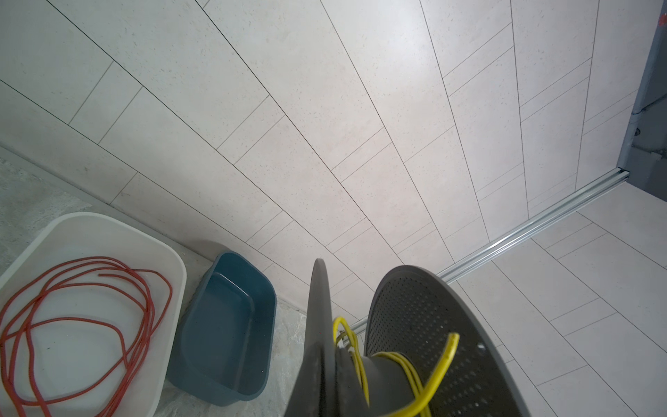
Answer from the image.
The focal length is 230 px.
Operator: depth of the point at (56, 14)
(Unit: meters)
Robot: 0.279 meters
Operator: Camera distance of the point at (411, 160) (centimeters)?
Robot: 50.7 centimeters
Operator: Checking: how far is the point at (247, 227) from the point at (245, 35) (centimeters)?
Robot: 33.1 centimeters
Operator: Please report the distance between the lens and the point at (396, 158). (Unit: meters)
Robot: 0.498 meters
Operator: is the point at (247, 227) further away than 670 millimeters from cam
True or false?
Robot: false
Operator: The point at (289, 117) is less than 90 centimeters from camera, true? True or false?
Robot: true
